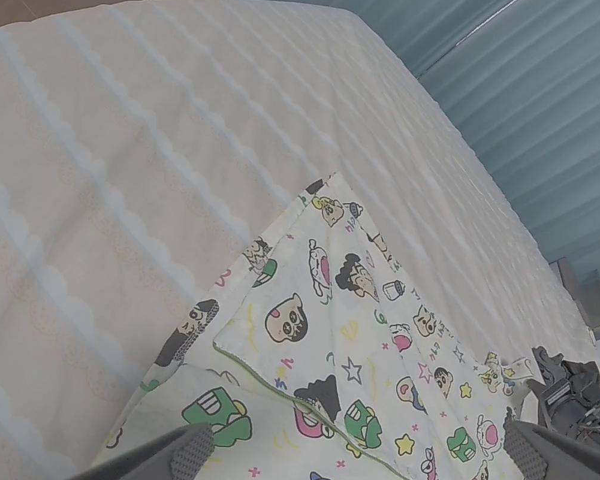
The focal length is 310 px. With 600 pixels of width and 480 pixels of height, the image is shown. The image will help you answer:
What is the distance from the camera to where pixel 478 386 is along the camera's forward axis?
0.377m

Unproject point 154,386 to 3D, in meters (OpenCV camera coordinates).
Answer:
(-0.098, 0.093, 0.185)

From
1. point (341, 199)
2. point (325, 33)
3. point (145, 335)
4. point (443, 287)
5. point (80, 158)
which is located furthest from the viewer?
point (325, 33)

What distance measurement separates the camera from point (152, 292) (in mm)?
225

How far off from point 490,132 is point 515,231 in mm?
558

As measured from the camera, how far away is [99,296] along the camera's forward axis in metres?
0.201

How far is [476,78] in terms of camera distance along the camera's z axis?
1141mm

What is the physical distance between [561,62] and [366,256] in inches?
53.24

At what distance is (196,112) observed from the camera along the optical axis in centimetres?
34.0

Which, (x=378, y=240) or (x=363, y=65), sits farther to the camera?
(x=363, y=65)

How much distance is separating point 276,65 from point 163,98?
0.796ft

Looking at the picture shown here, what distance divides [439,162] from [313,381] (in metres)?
0.685

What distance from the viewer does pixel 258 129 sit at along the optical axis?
38.5 cm

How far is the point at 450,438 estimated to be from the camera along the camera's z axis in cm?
30.9

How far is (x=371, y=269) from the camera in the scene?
0.379 m

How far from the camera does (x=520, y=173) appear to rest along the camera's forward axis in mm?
1252

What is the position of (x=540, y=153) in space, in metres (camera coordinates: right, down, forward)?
(1.088, -0.439, 1.153)

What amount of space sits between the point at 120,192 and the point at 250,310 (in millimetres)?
147

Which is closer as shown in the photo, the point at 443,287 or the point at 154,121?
the point at 154,121

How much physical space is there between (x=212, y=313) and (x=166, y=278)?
0.044 metres

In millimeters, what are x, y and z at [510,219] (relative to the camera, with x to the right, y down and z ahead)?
(753, -93, 963)

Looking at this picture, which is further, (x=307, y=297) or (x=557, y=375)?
(x=557, y=375)

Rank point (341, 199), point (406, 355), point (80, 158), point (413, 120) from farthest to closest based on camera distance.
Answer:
point (413, 120) → point (341, 199) → point (406, 355) → point (80, 158)
